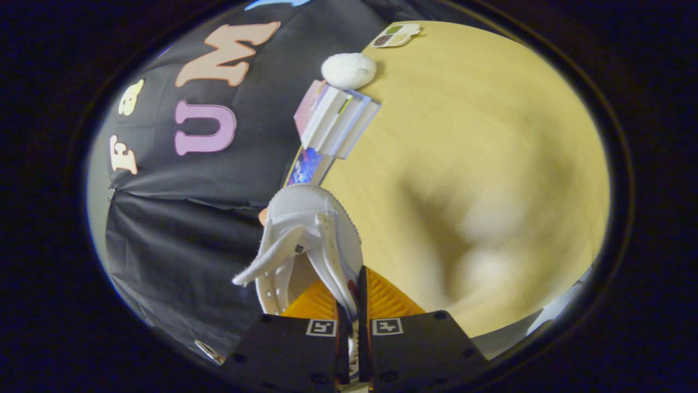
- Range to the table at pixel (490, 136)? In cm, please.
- roughly 16.9 cm
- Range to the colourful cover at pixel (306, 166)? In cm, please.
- roughly 49.1 cm
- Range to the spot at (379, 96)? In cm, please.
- roughly 32.5 cm
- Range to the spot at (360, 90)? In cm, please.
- roughly 36.8 cm
